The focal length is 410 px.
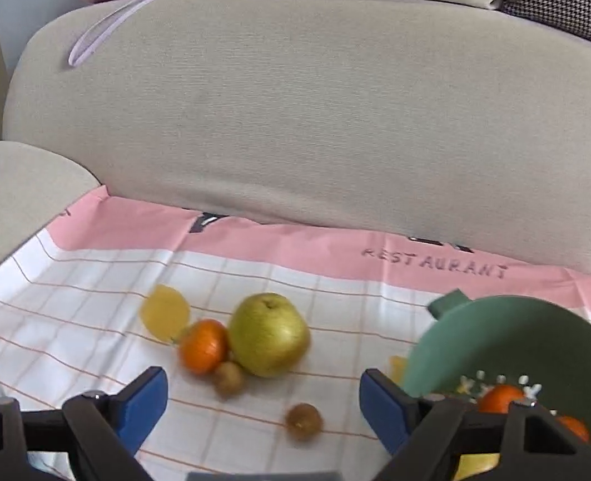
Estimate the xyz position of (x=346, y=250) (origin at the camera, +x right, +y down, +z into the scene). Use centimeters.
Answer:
(5.6, 1.0, 45.3)

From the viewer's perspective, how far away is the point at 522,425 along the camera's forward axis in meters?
0.07

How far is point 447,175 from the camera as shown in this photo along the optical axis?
1.536ft

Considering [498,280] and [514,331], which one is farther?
[498,280]

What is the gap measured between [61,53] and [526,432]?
0.70m

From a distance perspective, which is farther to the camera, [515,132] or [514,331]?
[515,132]

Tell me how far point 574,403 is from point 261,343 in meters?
0.26

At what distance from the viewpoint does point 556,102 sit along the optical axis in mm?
418

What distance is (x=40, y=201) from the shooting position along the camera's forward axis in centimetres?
49.6

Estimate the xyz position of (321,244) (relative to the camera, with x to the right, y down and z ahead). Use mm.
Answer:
(29, 4, 457)

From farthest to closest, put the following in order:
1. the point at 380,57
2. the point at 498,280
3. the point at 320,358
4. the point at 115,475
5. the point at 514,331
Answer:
the point at 380,57
the point at 498,280
the point at 320,358
the point at 514,331
the point at 115,475

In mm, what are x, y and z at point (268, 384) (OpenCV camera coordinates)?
(-21, 114, 318)

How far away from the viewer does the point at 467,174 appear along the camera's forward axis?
18.20 inches

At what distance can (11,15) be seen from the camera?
27.78 inches

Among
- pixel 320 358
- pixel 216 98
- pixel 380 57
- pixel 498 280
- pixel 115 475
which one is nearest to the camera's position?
pixel 115 475

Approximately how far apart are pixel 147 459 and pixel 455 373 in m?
0.25

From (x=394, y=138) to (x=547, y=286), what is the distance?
242 millimetres

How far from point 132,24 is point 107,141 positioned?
0.18m

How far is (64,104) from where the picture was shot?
0.55 m

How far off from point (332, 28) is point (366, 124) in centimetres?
12.6

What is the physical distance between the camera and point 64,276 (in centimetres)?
42.7

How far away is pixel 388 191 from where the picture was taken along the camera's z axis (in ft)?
1.61

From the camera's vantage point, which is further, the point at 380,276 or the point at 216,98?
the point at 216,98
